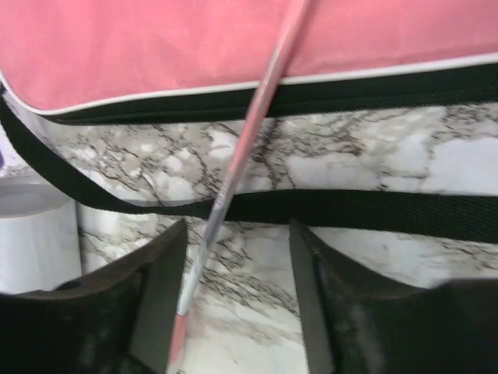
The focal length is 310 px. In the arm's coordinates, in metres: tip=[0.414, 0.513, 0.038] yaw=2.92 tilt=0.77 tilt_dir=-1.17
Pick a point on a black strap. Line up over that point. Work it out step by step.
Black strap: pixel (454, 217)
Where the gripper would land: (252, 219)
Offset right in the picture ≈ 0.088 m
Offset up in the picture ≈ 0.015 m
Picture right, in the arm's axes = (cos(yaw), sin(yaw)) = (cos(2.92), sin(2.92)) = (-0.976, 0.220)
Picture up, in the arm's axes = (-sin(yaw), cos(yaw)) = (-0.220, -0.976)
Move = offset right × picture right + offset up × picture up = 0.088 × (-0.976, 0.220) + 0.015 × (-0.220, -0.976) = (-0.089, 0.005) m
New position = tip + move = (0.414, 0.513) + (-0.089, 0.005) = (0.325, 0.518) m
Length of the move = √((-0.089)² + 0.005²) = 0.089 m
Lined up to begin with (within 0.02 m)? 0.089 ≥ 0.02, so no
